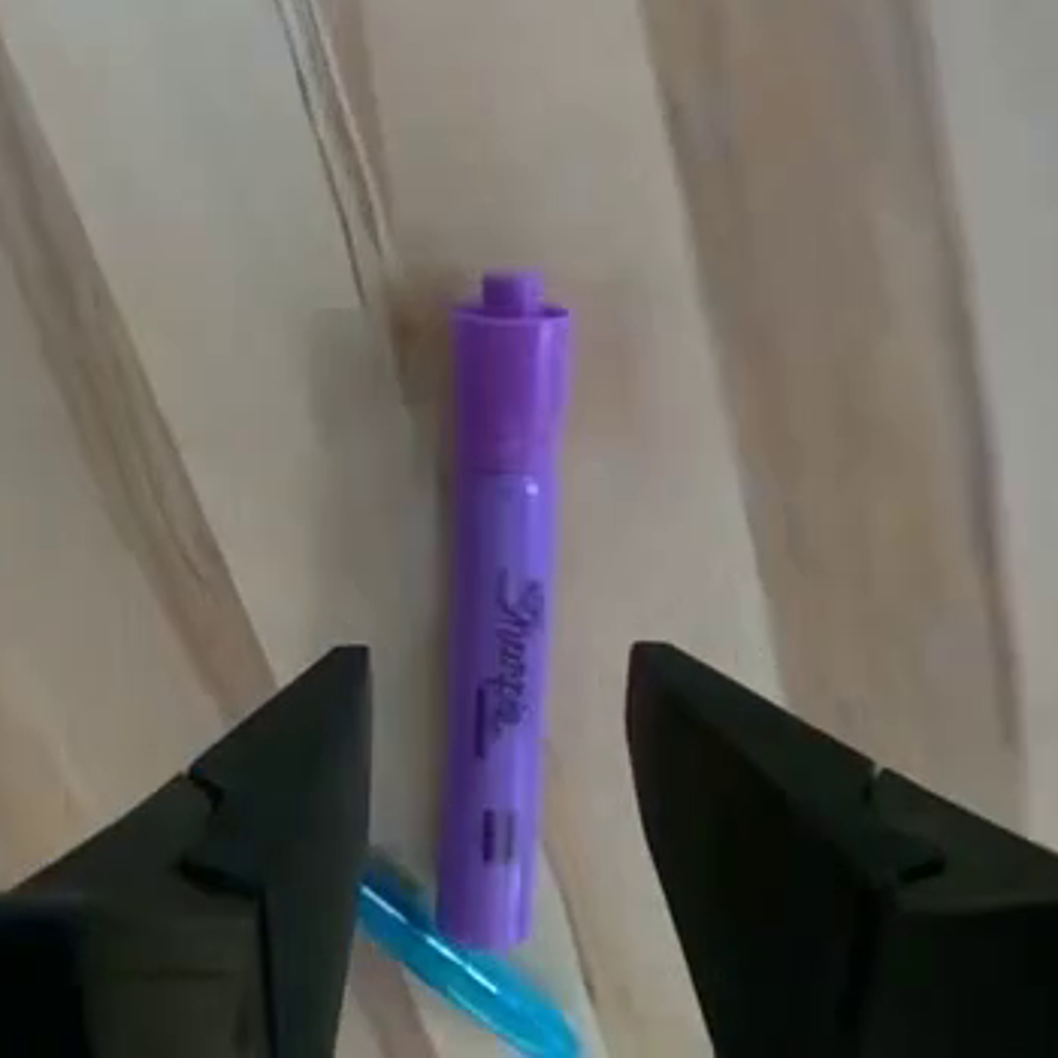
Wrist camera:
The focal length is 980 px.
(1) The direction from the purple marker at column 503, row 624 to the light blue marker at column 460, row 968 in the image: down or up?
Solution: down
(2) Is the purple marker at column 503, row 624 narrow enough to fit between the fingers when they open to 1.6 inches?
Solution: yes
